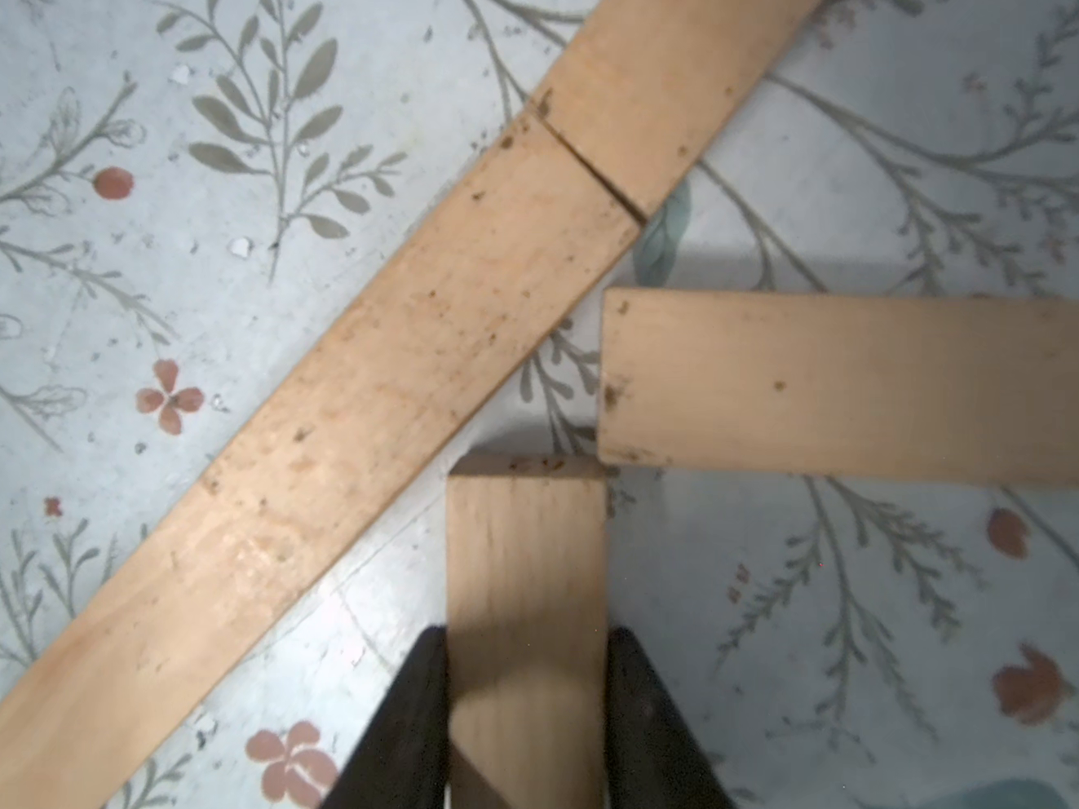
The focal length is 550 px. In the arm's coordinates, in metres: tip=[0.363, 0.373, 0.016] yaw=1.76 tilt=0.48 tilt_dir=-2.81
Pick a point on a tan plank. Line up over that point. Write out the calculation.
Tan plank: at (523, 546)
Going straight down, the gripper lands at: (535, 661)
Error right in the picture ≈ -0.001 m
Error up in the picture ≈ 0.023 m
Picture right, in the arm's axes = (cos(yaw), sin(yaw)) = (cos(1.76), sin(1.76)) = (-0.188, 0.982)
Picture up, in the arm's axes = (-sin(yaw), cos(yaw)) = (-0.982, -0.188)
Move = error right × picture right + error up × picture up = -0.001 × (-0.188, 0.982) + 0.023 × (-0.982, -0.188) = (-0.022, -0.005) m
Target = tip + move = (0.363, 0.373) + (-0.022, -0.005) = (0.341, 0.368) m
Distance to move = √((-0.022)² + (-0.005)²) = 0.023 m
Lined up to begin with (within 0.02 m)? 0.023 ≥ 0.02, so no
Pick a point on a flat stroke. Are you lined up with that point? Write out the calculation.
Flat stroke: at (874, 394)
Going straight down, the gripper lands at: (535, 661)
Error right in the picture ≈ 0.050 m
Error up in the picture ≈ 0.044 m
Picture right, in the arm's axes = (cos(yaw), sin(yaw)) = (cos(1.76), sin(1.76)) = (-0.188, 0.982)
Picture up, in the arm's axes = (-sin(yaw), cos(yaw)) = (-0.982, -0.188)
Move = error right × picture right + error up × picture up = 0.050 × (-0.188, 0.982) + 0.044 × (-0.982, -0.188) = (-0.053, 0.041) m
Target = tip + move = (0.363, 0.373) + (-0.053, 0.041) = (0.310, 0.414) m
Distance to move = √((-0.053)² + 0.041²) = 0.067 m
Lined up (within 0.02 m)? 0.067 ≥ 0.02, so no
